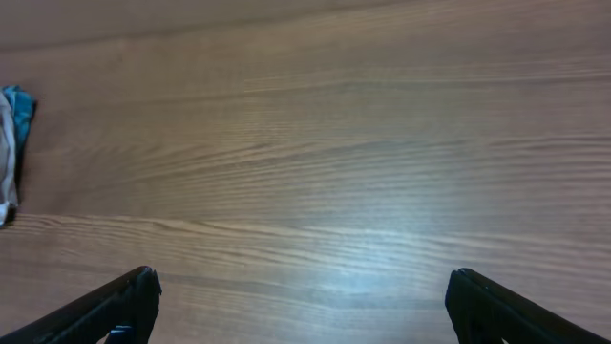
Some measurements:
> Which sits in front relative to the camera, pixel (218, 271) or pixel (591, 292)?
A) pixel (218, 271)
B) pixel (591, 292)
B
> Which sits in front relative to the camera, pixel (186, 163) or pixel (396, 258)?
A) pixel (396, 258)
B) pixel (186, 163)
A
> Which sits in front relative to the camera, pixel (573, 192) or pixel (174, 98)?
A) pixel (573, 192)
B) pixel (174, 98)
A
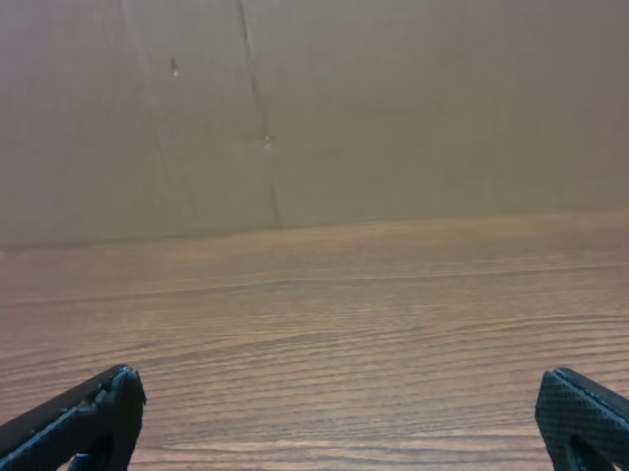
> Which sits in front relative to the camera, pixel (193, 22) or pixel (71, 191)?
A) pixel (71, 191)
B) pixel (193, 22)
B
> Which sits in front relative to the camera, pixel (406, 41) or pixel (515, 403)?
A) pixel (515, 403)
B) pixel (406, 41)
A
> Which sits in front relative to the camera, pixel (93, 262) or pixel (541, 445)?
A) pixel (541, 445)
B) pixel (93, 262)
A
